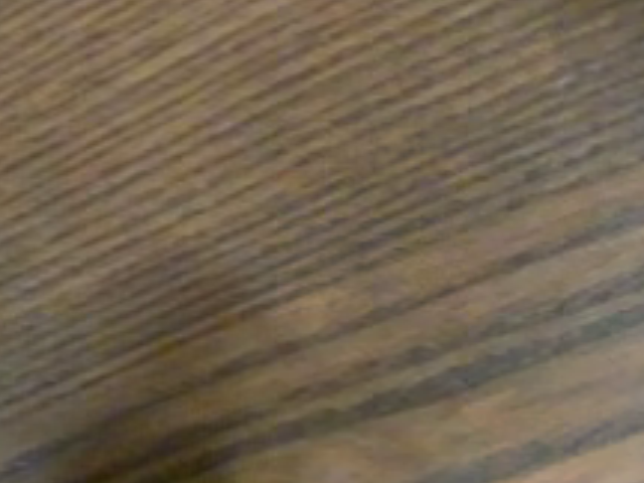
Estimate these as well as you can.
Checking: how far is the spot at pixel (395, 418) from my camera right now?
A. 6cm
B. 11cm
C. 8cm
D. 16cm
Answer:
B
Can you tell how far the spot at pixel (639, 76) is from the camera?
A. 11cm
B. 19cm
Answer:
A
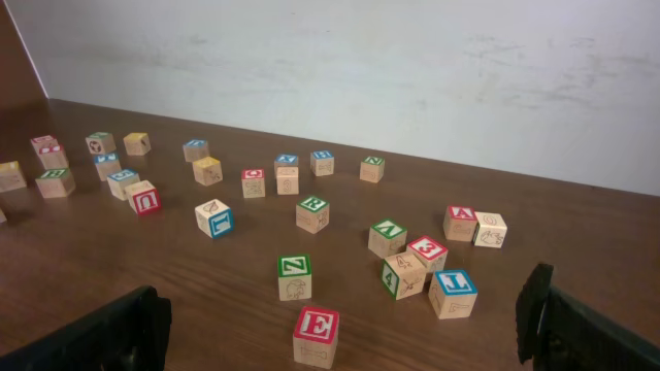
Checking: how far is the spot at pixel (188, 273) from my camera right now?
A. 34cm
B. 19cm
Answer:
A
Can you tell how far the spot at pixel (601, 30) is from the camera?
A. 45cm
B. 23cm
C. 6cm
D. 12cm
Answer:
A
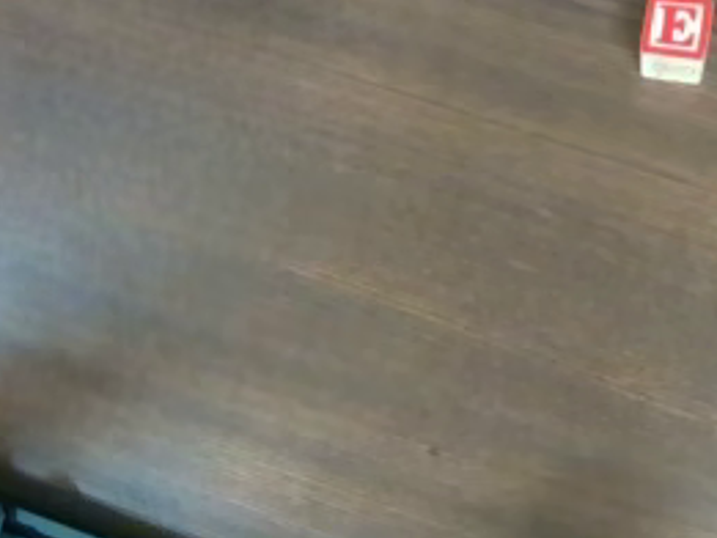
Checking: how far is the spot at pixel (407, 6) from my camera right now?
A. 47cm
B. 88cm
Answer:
A
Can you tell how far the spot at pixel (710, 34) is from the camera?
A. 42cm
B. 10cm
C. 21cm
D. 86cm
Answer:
A
